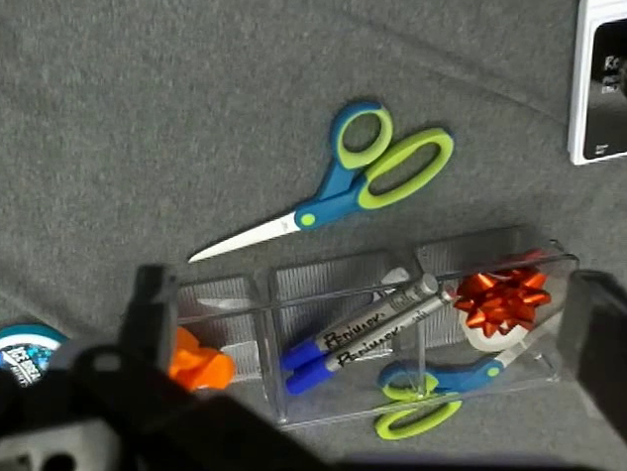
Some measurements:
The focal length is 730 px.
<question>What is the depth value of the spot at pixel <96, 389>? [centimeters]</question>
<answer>10.8</answer>
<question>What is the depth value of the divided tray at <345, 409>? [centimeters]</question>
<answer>60.1</answer>
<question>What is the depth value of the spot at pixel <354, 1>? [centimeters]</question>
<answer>45.0</answer>
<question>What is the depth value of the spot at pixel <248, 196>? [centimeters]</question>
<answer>51.0</answer>
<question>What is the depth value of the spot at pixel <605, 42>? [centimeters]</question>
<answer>48.6</answer>
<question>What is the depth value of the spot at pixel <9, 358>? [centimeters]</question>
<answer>52.7</answer>
